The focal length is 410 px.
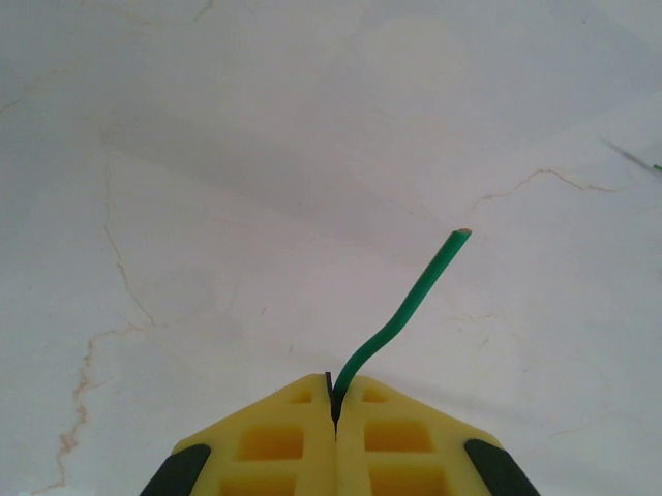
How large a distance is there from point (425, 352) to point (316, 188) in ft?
0.349

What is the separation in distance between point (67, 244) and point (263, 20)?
14.3 centimetres

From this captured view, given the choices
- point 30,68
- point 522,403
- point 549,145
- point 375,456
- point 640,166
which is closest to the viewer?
point 375,456

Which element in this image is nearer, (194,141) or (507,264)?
(194,141)

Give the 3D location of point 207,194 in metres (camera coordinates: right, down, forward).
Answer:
(-0.058, -0.025, 0.189)

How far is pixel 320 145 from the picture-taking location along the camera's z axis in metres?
0.211

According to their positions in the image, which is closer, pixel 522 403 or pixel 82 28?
pixel 82 28

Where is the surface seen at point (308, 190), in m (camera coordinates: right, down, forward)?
(-0.012, -0.029, 0.207)

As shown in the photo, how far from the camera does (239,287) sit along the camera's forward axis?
0.625 feet

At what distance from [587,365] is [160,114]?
290 millimetres

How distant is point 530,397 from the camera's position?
0.243 meters

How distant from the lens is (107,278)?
0.172 m

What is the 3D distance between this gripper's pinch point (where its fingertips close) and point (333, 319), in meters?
0.111

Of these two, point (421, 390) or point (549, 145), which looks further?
point (549, 145)

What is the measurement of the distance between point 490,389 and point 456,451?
194 millimetres

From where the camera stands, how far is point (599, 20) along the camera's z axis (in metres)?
0.298

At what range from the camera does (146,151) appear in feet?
0.597

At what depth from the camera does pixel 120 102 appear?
18.0 centimetres

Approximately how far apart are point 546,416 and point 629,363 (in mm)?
81

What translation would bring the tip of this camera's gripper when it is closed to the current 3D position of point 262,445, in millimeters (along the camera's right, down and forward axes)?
(-14, 1, -21)

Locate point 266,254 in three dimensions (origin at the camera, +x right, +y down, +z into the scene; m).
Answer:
(-0.031, 0.004, 0.196)

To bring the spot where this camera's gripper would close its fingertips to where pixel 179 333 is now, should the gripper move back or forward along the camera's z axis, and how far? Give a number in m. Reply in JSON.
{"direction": "forward", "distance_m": 0.086}

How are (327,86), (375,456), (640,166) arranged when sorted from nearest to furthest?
(375,456) → (327,86) → (640,166)

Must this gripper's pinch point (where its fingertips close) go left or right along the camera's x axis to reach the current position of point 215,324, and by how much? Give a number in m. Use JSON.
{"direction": "left", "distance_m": 0.054}

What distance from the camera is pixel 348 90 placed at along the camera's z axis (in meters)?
0.220

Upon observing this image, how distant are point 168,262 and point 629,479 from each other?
0.316m

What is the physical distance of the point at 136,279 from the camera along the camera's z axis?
0.176 metres
